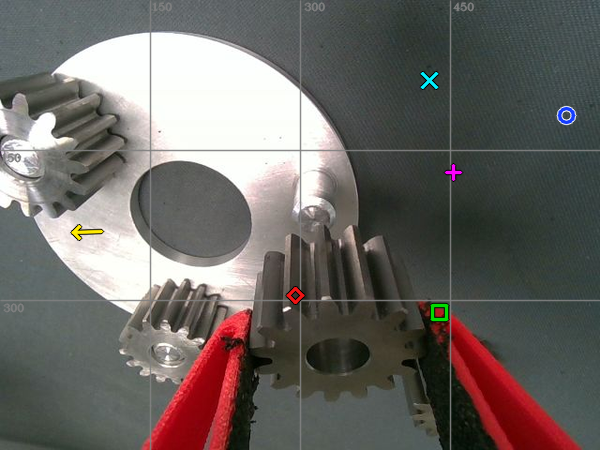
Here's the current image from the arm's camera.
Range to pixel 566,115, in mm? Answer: Its depth is about 131 mm.
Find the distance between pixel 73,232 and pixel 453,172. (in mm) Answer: Straight line: 163 mm.
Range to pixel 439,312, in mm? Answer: Around 82 mm.
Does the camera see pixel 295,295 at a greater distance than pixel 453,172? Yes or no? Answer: No.
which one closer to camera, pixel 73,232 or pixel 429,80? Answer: The nearer one is pixel 429,80.
